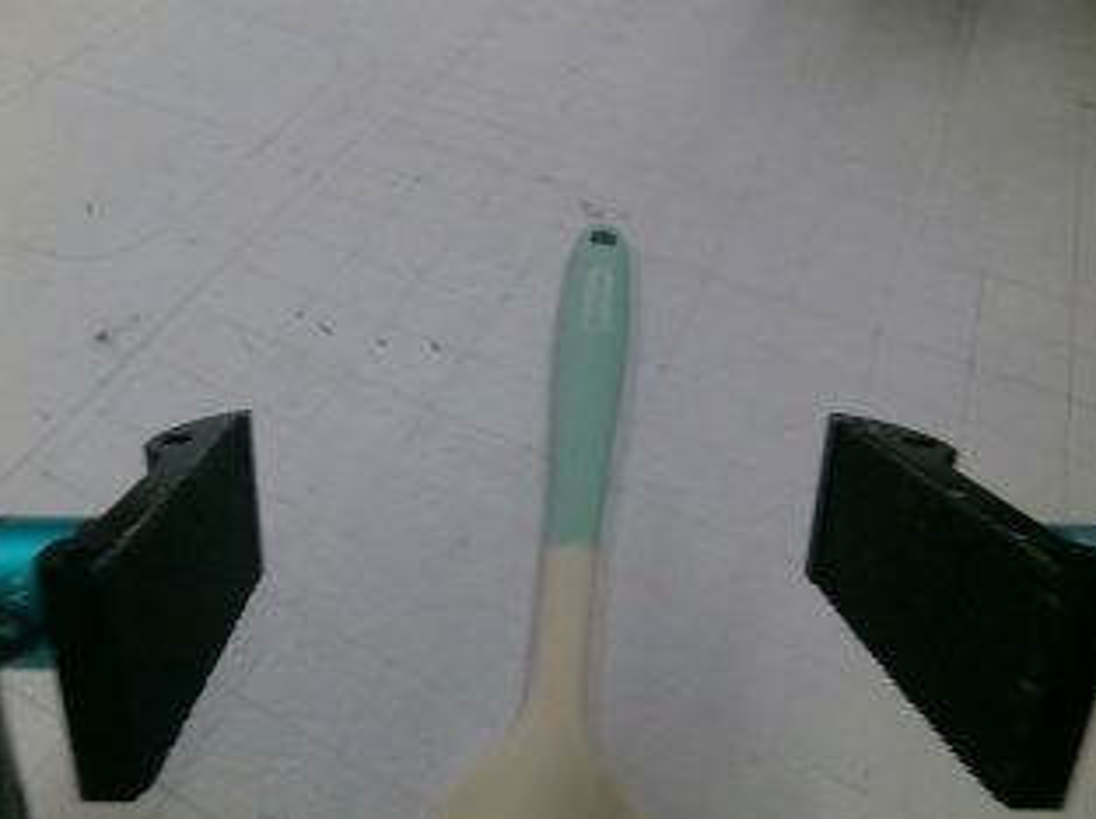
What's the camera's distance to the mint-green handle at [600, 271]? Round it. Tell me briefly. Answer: The distance from the camera to the mint-green handle at [600, 271] is 22 centimetres.
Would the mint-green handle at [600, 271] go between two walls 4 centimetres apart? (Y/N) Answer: Y
